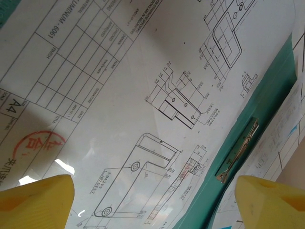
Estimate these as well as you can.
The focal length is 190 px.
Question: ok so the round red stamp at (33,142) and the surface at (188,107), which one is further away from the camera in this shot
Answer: The surface at (188,107) is the farther one.

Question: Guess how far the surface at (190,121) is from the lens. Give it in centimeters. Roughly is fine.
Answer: Roughly 17 cm from the viewpoint.

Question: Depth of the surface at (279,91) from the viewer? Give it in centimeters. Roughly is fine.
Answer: Depth: 28 cm.

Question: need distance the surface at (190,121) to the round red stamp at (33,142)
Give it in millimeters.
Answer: About 121 mm.

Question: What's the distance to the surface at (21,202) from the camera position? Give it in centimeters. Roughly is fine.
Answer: Its depth is about 7 cm.

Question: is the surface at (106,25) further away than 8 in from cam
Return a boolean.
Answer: false

